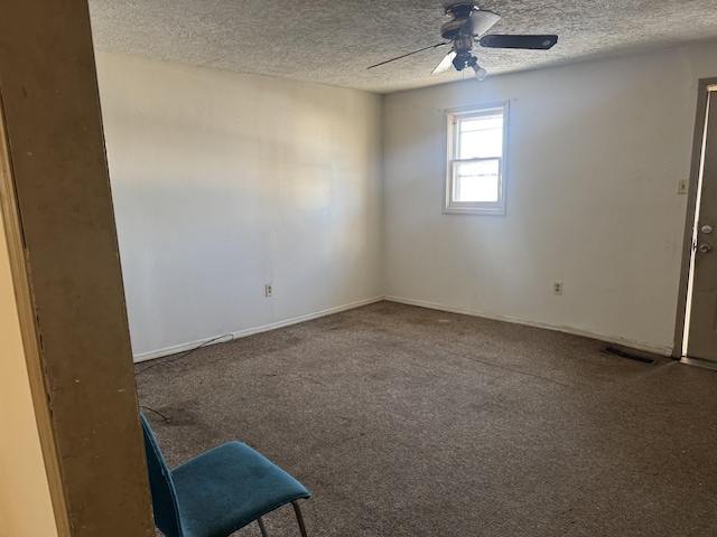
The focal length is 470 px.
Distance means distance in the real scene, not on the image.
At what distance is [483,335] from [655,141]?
2111mm

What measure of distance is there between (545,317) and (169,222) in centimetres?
350

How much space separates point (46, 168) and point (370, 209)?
16.1 feet

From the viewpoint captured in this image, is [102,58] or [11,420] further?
[102,58]

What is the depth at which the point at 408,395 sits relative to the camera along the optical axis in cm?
314

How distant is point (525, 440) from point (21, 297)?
2511 mm

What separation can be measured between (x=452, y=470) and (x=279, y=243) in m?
2.90

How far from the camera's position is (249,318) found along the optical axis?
14.6ft

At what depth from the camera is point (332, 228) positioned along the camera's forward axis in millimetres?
5102

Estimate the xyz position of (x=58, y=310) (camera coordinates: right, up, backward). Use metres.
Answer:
(-0.44, -0.06, -0.69)

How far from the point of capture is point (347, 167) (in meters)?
5.17

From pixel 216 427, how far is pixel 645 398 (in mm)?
2696

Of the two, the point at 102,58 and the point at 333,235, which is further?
the point at 333,235

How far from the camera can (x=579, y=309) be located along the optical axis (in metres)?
4.26

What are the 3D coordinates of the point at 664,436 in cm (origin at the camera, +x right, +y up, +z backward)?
(168, -92, -257)

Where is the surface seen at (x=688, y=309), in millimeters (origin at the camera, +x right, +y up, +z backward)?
(2624, -325, -3727)

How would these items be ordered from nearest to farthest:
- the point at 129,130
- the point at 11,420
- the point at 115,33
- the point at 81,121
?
1. the point at 81,121
2. the point at 11,420
3. the point at 115,33
4. the point at 129,130

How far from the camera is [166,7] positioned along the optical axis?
2.52m

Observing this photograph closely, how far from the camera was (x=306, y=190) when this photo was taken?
4777 millimetres

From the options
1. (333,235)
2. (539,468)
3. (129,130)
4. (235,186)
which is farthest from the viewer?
(333,235)

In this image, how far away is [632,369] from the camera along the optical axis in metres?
3.49

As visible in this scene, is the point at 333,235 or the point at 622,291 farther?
the point at 333,235

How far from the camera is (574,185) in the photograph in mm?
4152
